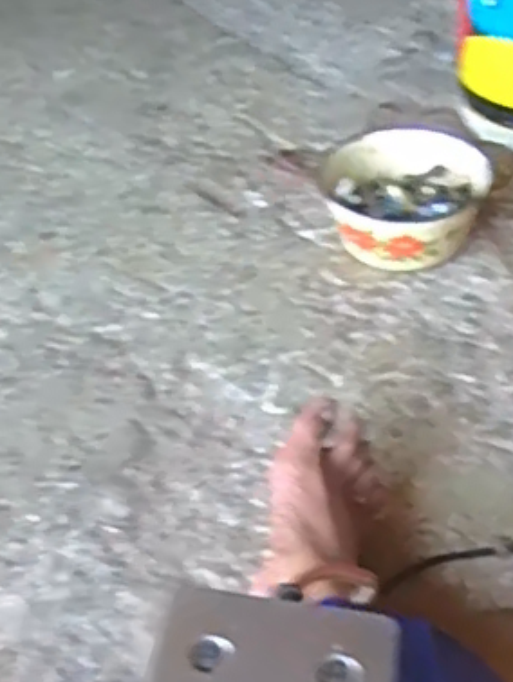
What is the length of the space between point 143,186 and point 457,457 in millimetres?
569

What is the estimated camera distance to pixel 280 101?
139.3cm

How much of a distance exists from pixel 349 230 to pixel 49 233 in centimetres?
35.4

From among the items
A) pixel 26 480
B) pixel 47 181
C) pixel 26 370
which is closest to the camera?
pixel 26 480

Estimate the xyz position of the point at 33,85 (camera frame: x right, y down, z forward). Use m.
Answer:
(-0.314, -0.363, 1.471)

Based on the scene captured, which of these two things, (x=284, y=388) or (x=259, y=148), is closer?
(x=284, y=388)

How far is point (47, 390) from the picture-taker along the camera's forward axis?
1.01 m

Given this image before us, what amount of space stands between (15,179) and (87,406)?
0.43 metres

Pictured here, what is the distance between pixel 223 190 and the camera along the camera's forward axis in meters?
1.24

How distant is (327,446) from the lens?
815 mm

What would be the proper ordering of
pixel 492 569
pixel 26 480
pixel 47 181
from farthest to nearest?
pixel 47 181, pixel 26 480, pixel 492 569

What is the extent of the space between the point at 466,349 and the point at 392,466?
17.3cm

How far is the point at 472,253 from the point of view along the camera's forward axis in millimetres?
1131

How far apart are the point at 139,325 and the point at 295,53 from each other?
0.62 meters

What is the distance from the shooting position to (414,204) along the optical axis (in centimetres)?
106.7

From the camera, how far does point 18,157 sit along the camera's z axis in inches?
52.61

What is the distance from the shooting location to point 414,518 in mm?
845

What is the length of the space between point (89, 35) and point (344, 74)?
407 millimetres

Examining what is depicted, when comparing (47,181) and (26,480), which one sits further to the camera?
(47,181)

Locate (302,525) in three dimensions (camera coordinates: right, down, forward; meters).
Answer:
(0.035, 0.140, 0.762)

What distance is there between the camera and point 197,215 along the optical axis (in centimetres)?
119.5

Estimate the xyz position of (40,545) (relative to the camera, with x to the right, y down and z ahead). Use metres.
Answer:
(-0.179, 0.172, 0.863)

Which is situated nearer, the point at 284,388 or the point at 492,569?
the point at 492,569
